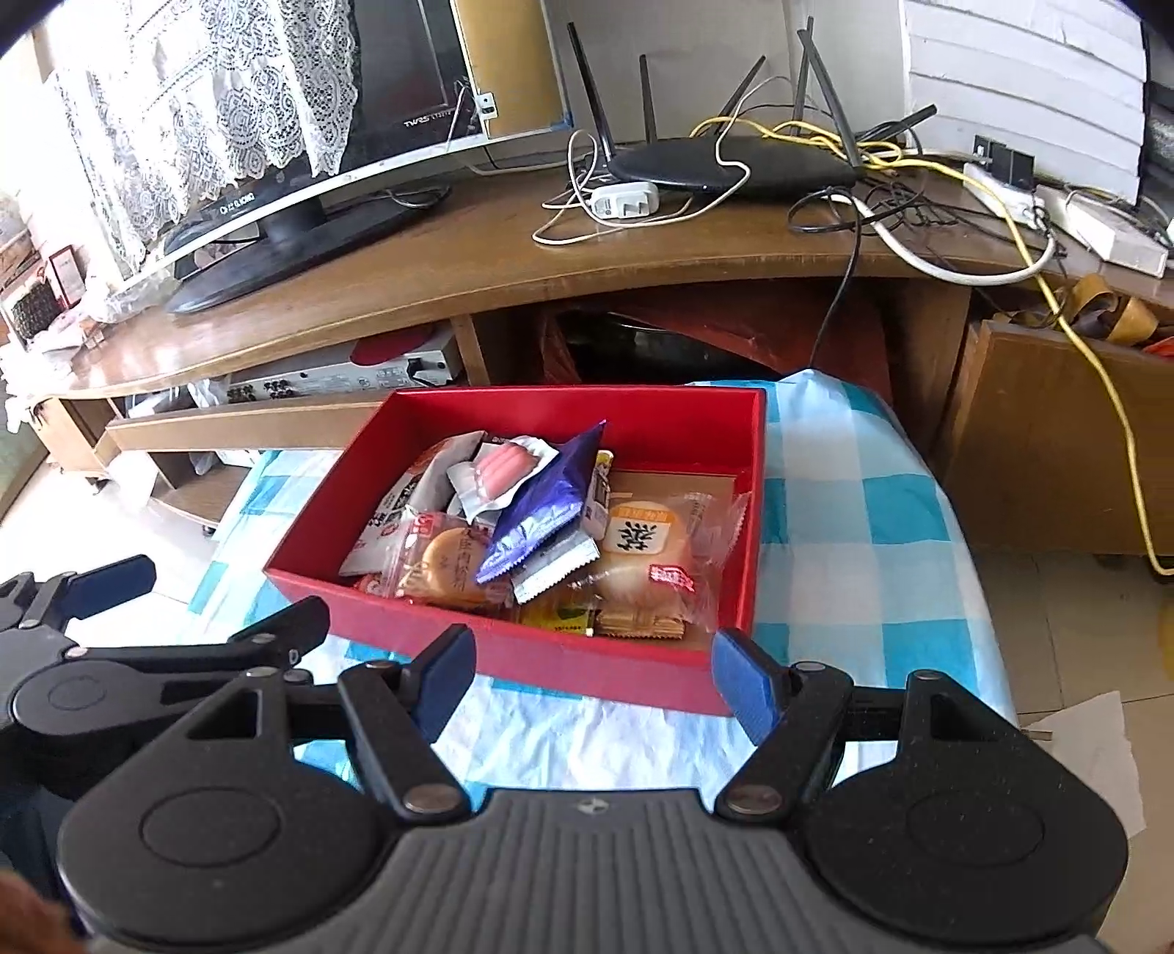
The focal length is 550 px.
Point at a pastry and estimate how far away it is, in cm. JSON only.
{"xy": [646, 544], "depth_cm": 27.9}
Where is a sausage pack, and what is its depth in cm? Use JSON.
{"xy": [503, 467], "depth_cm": 33.9}
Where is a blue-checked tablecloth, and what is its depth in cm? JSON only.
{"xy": [859, 514], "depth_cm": 32.4}
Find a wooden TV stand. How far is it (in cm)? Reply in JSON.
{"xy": [514, 257], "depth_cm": 39.1}
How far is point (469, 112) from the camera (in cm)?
43.7
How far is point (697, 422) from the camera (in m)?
0.352
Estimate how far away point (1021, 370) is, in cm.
29.4
